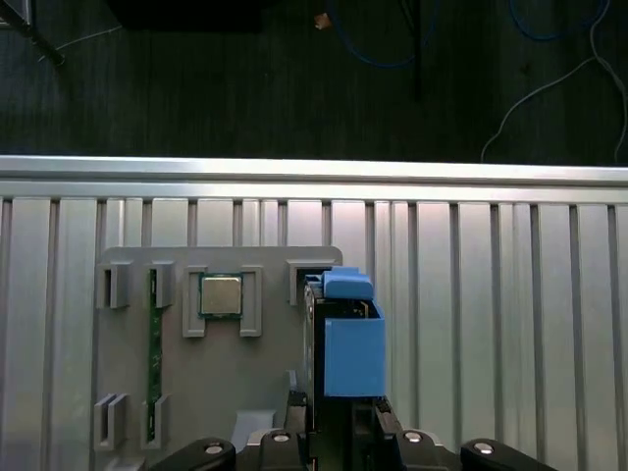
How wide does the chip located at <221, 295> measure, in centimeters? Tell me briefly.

The estimated width of the chip located at <221, 295> is 3.3 cm.

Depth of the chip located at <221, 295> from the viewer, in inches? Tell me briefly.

The distance between the lens and the chip located at <221, 295> is 12.6 in.

